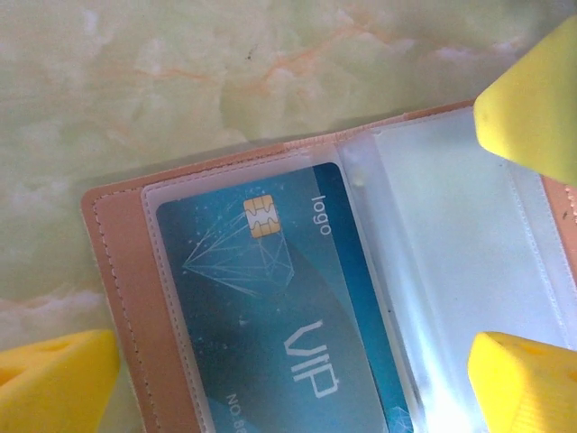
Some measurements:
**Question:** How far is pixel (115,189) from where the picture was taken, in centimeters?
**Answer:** I'd say 9.9 centimeters.

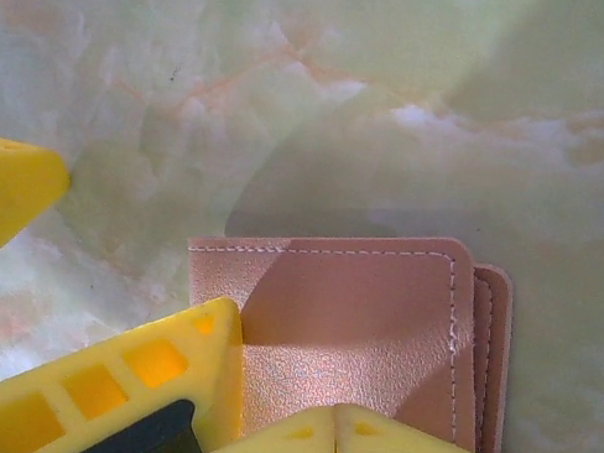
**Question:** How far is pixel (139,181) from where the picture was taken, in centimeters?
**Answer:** I'd say 15.2 centimeters.

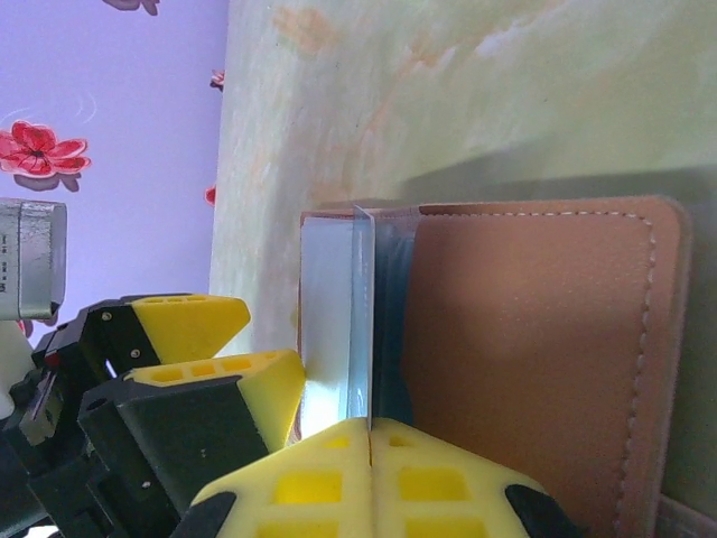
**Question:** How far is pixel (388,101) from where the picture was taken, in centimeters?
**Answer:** I'd say 14.7 centimeters.

